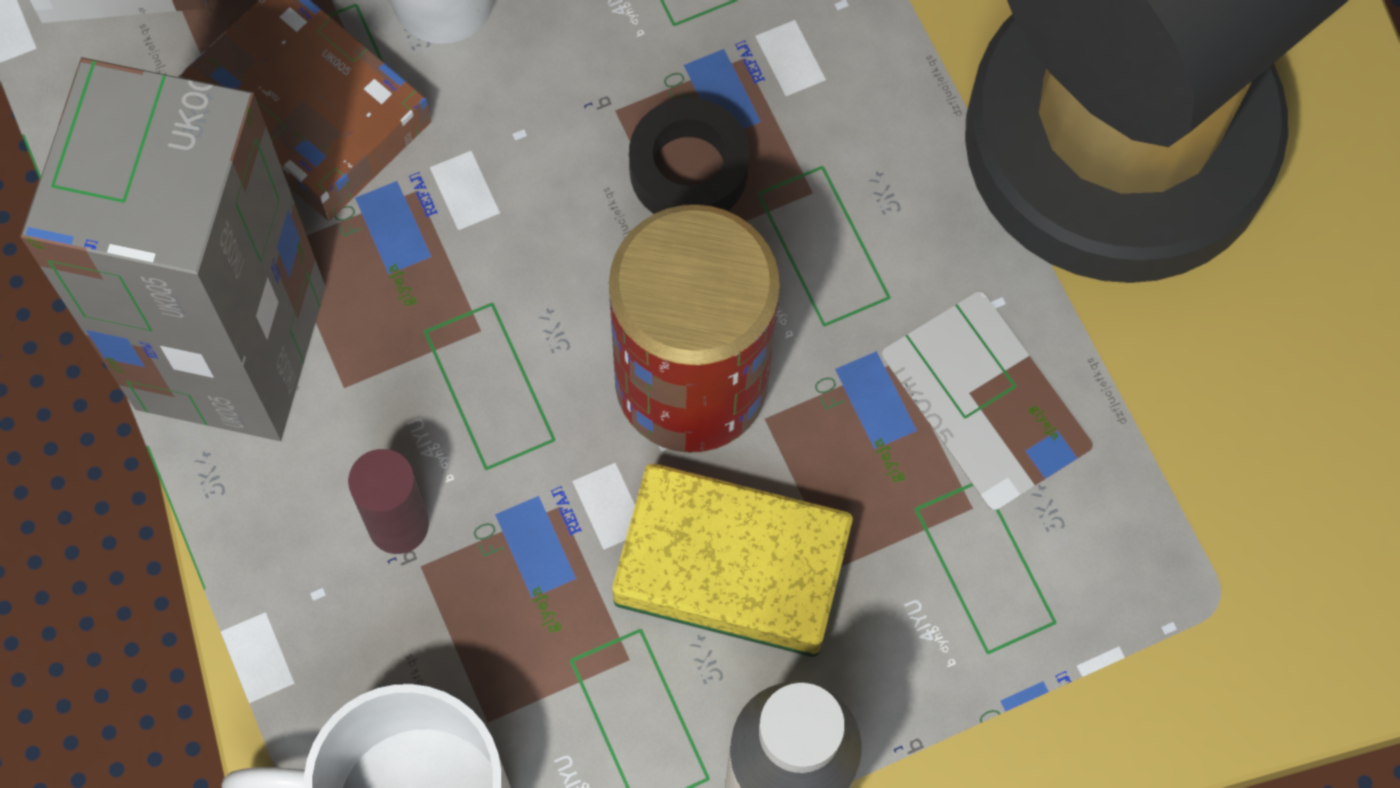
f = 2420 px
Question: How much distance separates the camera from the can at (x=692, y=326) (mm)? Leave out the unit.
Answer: 926

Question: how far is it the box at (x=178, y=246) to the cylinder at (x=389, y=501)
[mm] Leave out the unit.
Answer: 155

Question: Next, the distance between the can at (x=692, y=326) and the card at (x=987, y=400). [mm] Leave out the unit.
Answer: 177

